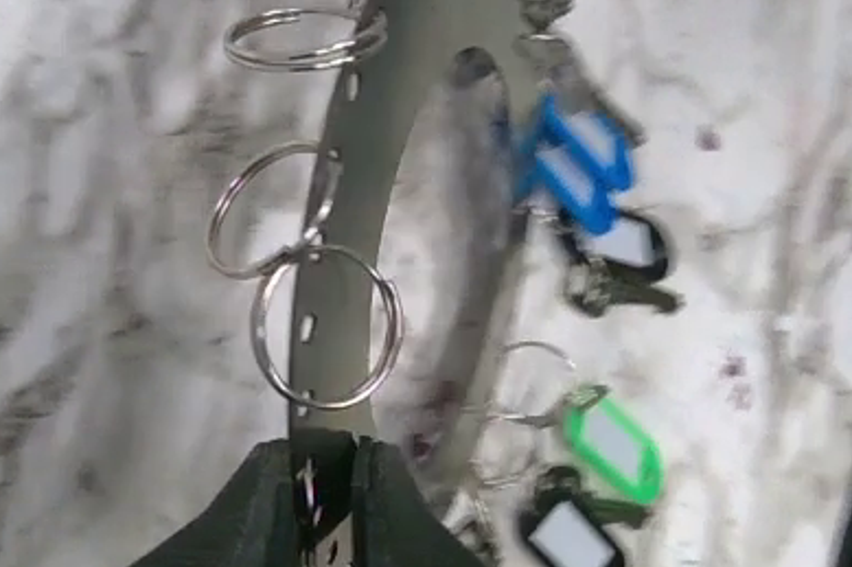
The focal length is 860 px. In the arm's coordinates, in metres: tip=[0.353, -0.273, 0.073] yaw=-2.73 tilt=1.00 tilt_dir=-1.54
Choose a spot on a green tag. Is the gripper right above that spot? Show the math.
Green tag: at (607, 438)
Going straight down, the gripper lands at: (216, 442)
Gap right in the picture ≈ 0.128 m
Gap up in the picture ≈ -0.005 m
Picture right, in the arm's axes = (cos(yaw), sin(yaw)) = (cos(-2.73), sin(-2.73)) = (-0.916, -0.400)
Picture up, in the arm's axes = (-sin(yaw), cos(yaw)) = (0.400, -0.916)
Move = gap right * picture right + gap up * picture up = 0.128 * (-0.916, -0.400) + (-0.005) * (0.400, -0.916) = (-0.119, -0.047) m
New position = tip + move = (0.353, -0.273) + (-0.119, -0.047) = (0.234, -0.320) m
Distance to move = sqrt((-0.119)^2 + (-0.047)^2) = 0.128 m
Lined up (within 0.02 m)? 0.128 >= 0.02, so no
